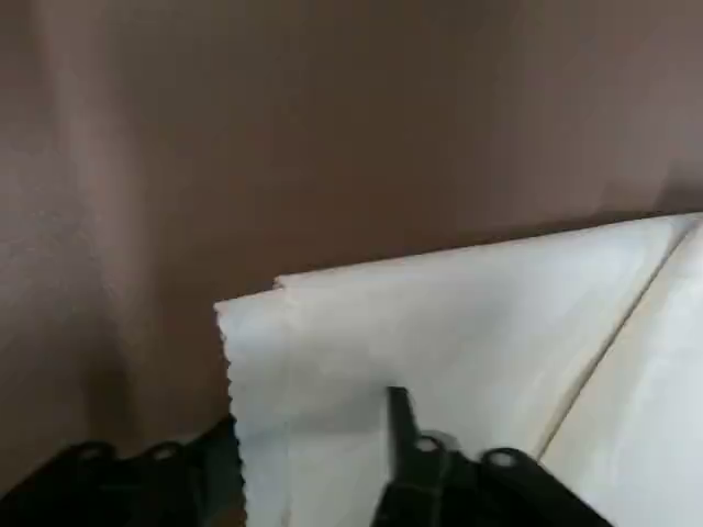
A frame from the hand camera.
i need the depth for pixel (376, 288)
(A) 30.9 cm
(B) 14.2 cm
(B) 14.2 cm
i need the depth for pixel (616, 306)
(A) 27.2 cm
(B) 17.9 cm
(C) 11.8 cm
(B) 17.9 cm
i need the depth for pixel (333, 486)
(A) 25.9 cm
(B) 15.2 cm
(B) 15.2 cm
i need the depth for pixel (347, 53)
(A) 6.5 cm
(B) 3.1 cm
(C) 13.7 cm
(C) 13.7 cm
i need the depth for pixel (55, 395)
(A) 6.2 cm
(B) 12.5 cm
(B) 12.5 cm
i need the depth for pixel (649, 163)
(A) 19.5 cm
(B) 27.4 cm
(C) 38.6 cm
(A) 19.5 cm
